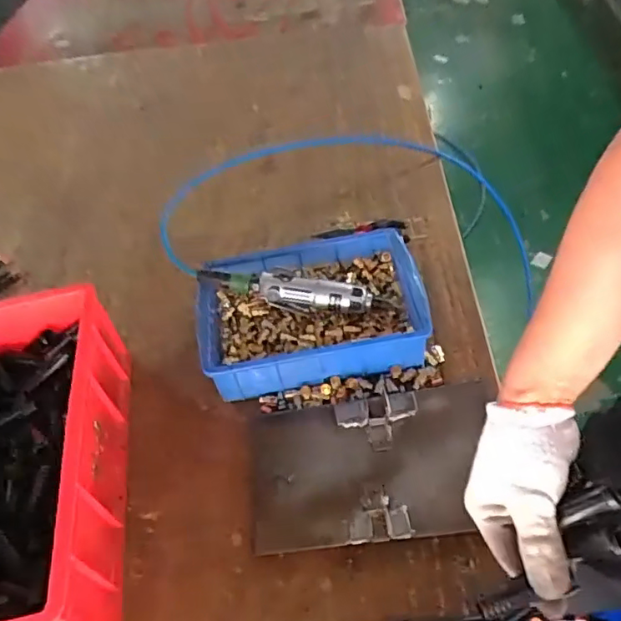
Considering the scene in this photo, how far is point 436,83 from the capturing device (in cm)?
255.0

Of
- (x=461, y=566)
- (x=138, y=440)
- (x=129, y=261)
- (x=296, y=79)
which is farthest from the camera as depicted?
(x=296, y=79)

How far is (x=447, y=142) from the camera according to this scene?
2044 mm

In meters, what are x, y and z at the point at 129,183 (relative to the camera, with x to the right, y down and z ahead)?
(-0.458, -0.323, 1.397)

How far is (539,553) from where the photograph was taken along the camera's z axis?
38.9cm

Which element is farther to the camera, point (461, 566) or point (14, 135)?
point (14, 135)

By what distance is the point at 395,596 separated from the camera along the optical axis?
55.9 cm

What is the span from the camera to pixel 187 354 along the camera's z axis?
0.815 m

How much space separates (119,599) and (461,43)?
107.60 inches

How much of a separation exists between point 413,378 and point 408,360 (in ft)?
0.081

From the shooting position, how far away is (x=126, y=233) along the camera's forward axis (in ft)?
3.217

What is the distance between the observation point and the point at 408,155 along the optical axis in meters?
1.050

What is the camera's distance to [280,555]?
1.936 feet

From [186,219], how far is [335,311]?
1.407ft

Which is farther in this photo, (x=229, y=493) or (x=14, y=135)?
(x=14, y=135)

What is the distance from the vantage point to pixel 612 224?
0.400 meters

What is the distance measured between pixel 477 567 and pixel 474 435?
5.84 inches

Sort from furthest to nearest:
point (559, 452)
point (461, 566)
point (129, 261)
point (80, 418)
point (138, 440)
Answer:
point (129, 261) > point (138, 440) > point (80, 418) > point (461, 566) > point (559, 452)

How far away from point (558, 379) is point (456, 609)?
0.272m

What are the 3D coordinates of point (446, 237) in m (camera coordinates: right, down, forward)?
(0.220, -0.118, 0.892)

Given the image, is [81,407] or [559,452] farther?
[81,407]

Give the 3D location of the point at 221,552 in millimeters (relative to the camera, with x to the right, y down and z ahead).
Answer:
(-98, 267, 609)

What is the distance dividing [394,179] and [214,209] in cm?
34.4
